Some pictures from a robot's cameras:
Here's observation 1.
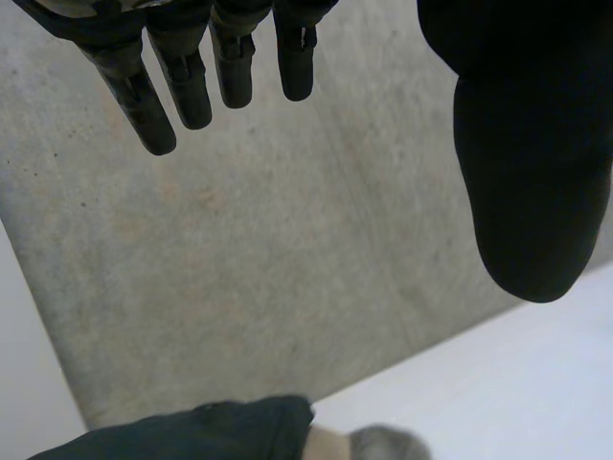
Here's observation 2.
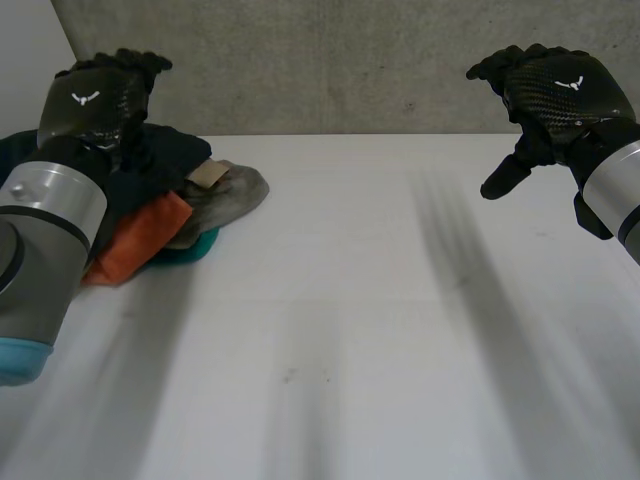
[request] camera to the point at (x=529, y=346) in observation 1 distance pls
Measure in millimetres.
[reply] around 555mm
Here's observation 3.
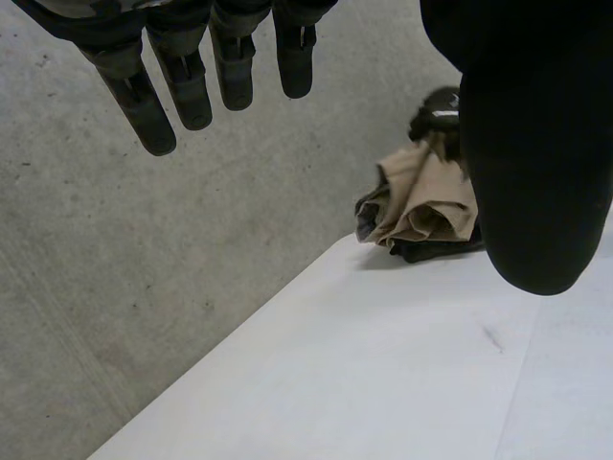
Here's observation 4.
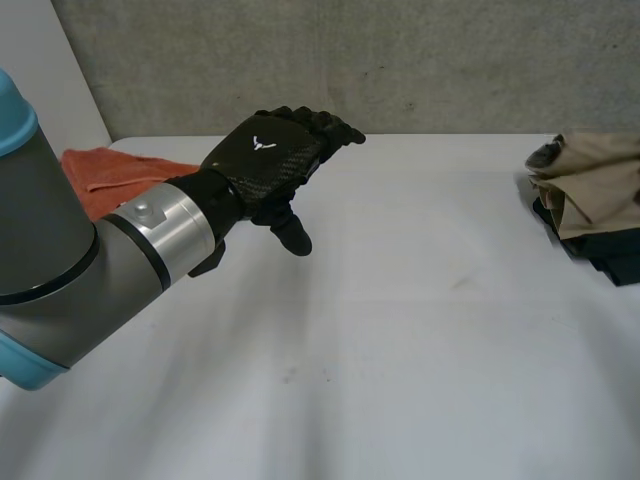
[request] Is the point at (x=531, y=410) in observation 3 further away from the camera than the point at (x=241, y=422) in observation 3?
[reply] no
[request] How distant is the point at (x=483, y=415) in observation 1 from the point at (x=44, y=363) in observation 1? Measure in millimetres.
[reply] around 622mm
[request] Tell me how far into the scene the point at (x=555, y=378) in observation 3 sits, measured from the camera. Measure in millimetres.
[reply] around 317mm
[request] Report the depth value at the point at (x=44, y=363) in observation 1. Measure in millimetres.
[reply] around 567mm
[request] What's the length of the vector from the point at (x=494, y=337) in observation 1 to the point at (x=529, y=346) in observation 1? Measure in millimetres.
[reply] around 76mm
